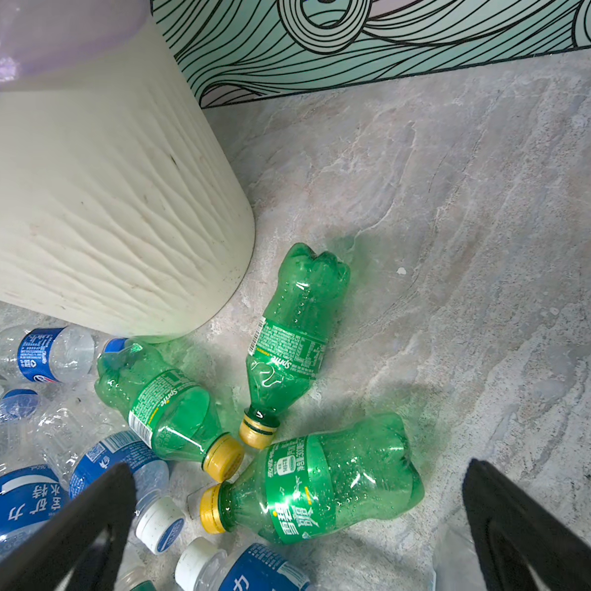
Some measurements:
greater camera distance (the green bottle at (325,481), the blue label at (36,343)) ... blue label
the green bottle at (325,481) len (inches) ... 6.1
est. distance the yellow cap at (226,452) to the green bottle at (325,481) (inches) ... 3.3
